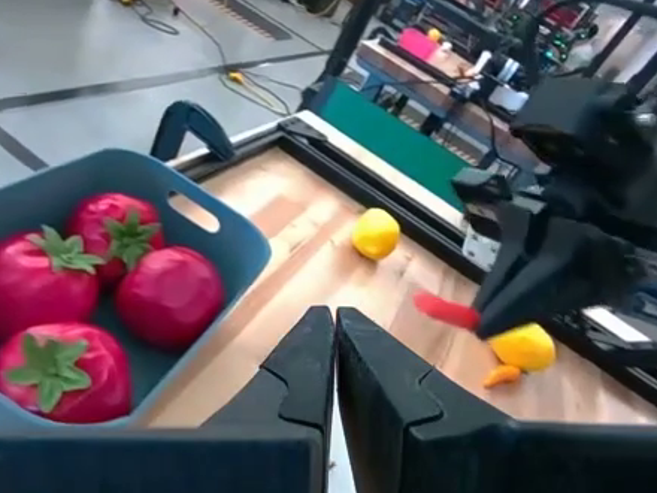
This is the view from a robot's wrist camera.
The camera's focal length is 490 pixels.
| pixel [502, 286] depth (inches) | 11.0 |
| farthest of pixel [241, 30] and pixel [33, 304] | pixel [241, 30] |
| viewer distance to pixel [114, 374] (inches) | 9.1 |
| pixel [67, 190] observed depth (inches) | 12.3 |
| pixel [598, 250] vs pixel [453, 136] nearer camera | pixel [598, 250] |
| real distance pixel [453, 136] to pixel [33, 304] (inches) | 63.4 |
